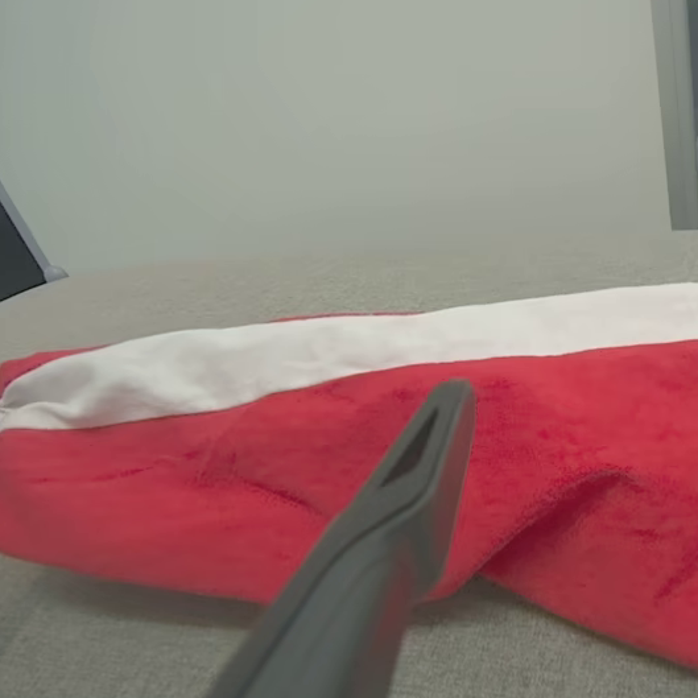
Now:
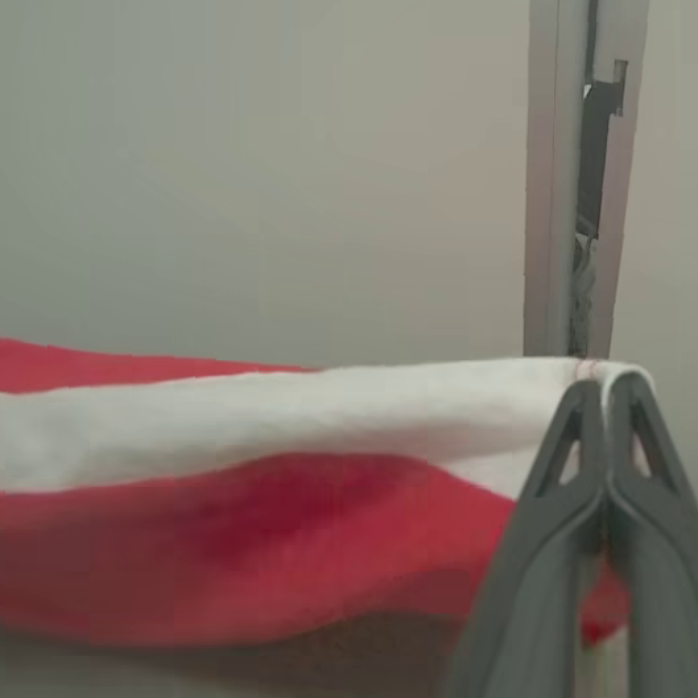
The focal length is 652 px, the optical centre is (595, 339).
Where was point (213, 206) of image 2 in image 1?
[445, 142]
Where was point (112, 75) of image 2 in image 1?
[370, 66]
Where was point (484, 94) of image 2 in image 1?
[621, 20]
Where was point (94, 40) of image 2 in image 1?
[355, 44]
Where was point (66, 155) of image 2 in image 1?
[341, 129]
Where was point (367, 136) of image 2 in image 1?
[546, 68]
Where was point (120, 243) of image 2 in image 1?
[382, 184]
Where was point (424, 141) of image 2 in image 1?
[584, 62]
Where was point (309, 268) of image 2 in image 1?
[515, 171]
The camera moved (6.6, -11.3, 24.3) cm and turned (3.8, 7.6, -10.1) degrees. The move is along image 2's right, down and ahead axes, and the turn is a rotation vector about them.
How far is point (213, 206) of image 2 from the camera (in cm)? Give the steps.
Match in image 1: (445, 142)
Lens distortion: small
Corrected for the turn = (445, 142) rotated by (-3.8, -7.6, 10.1) degrees = (389, 151)
Parallax in x = 389 - 213 = 176 px
Pixels from centre = 389 - 595 = -206 px
Depth = (focal length * move right - pixels from centre * move ahead) / parallax = (652 * 6.6 - (-206) * 24.3) / 176 = (4303.2 - (-5005.8)) / 176 = 9309 / 176 = 52.9 cm
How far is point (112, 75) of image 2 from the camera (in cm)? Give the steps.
Match in image 1: (370, 66)
Lens distortion: too large to triangulate
Depth ~ 48.6 cm
